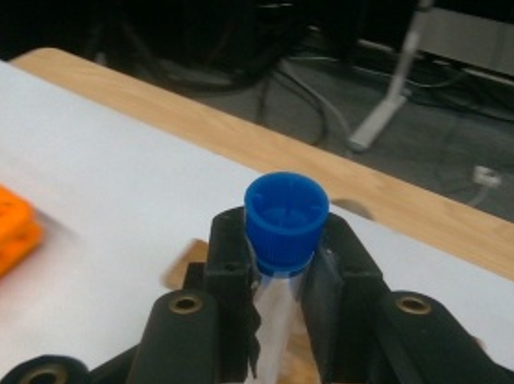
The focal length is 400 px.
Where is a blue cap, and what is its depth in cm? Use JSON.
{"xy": [287, 202], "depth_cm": 8.2}
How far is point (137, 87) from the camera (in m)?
0.563
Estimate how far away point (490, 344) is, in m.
0.295
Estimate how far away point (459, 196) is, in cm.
131.1
